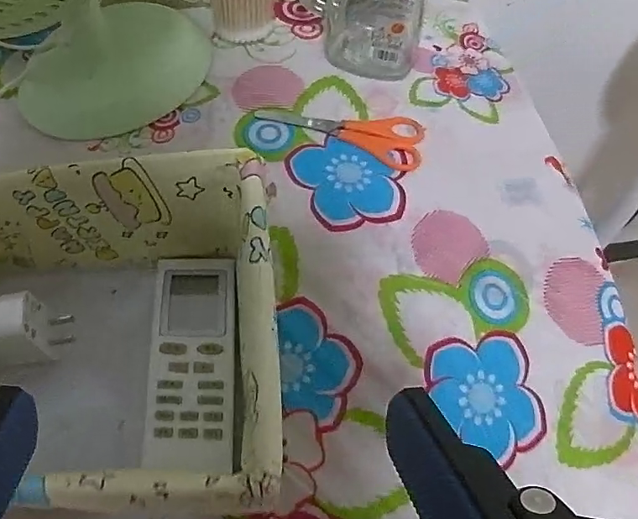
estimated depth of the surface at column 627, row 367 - 29.5 centimetres
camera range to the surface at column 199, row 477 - 16.3 centimetres
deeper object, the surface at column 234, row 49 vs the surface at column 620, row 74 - the surface at column 620, row 74
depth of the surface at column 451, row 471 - 9.1 centimetres
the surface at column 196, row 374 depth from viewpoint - 25.1 centimetres
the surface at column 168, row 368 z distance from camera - 25.0 centimetres
